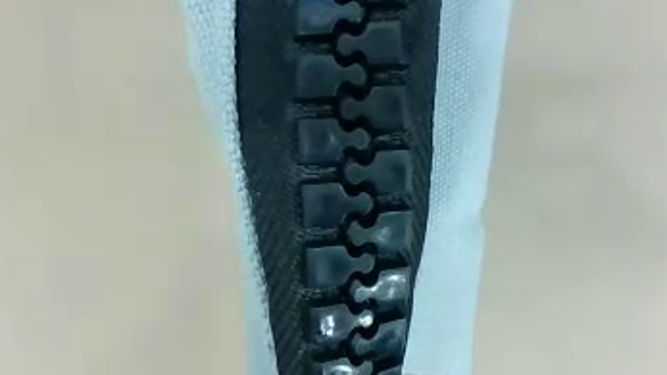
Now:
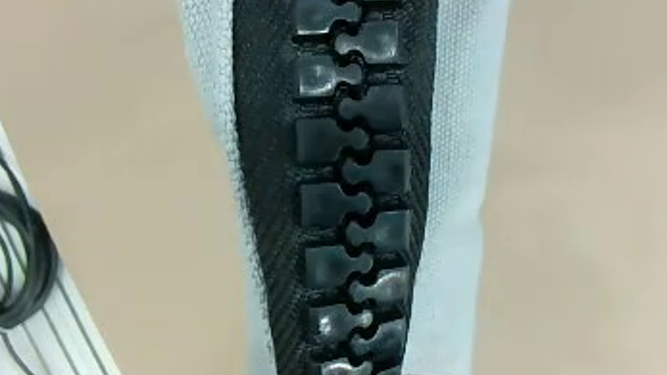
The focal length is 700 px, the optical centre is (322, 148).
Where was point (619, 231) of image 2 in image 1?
[603, 317]
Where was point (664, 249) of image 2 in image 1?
[662, 339]
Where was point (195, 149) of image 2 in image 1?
[28, 181]
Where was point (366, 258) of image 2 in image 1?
moved
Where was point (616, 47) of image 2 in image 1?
[621, 63]
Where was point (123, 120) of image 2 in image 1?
out of view
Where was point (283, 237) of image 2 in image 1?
on the gripper
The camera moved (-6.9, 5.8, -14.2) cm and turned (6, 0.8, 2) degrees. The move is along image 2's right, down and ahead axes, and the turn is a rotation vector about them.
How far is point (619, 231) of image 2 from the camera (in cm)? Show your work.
Same point in image 1: (603, 317)
Lens distortion: too large to triangulate
Depth by eye ≈ 47.0 cm
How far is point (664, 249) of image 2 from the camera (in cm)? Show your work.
Same point in image 1: (662, 339)
Lens distortion: too large to triangulate
Depth by eye ≈ 47.1 cm
